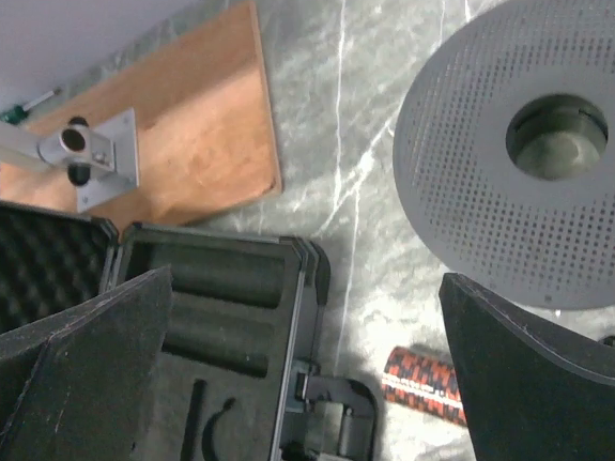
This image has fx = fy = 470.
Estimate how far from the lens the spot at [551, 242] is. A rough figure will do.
26 cm.

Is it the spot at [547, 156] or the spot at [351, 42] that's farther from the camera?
The spot at [351, 42].

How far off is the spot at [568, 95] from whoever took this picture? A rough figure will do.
27 cm.

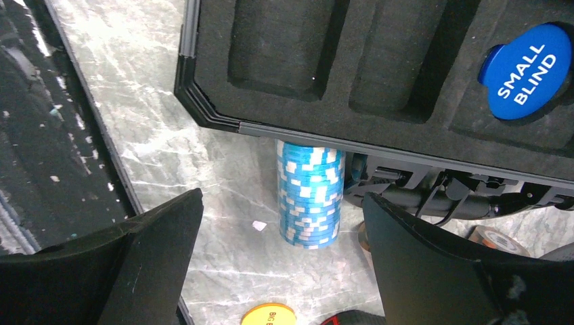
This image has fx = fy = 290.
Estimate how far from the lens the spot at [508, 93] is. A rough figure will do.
15 cm.

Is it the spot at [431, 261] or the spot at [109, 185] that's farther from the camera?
The spot at [109, 185].

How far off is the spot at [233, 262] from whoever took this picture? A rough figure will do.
22 cm.

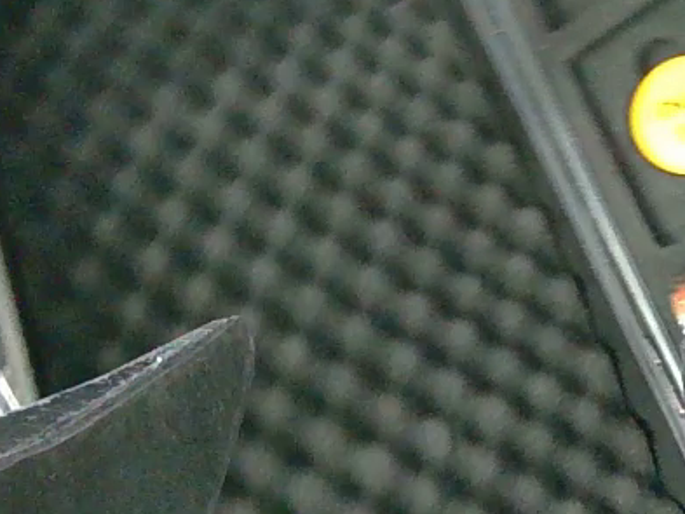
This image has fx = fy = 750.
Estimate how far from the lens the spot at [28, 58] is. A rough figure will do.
30 cm.

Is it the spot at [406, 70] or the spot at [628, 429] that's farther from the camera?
The spot at [406, 70].

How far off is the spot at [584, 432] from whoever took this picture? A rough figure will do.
28 cm.

